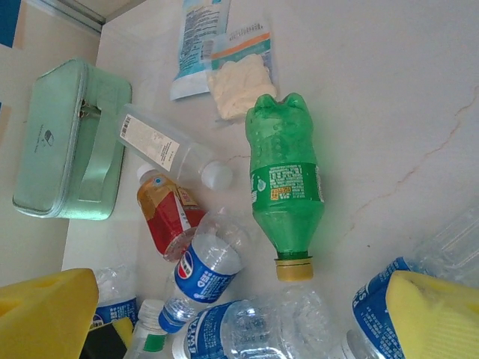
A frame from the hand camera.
Prompt: Horizontal direction for moving the blue label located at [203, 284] to the green bottle? (left/right)
Response: Right

Prompt: Against the green bottle, is the blue-white packet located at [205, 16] farther from or nearer to the camera? Reply farther or closer.
Response: Farther

Prompt: If the robot picked up the blue-white packet, would it need to carry it left or right to reach the green bottle?
Response: Right

Prompt: The blue label stays where it is. Does the blue-white packet need to move up or down in the image to get there?
Response: Down

Prompt: quick one: in the image, would the green bottle go down or up to get to the blue label?
Response: Down

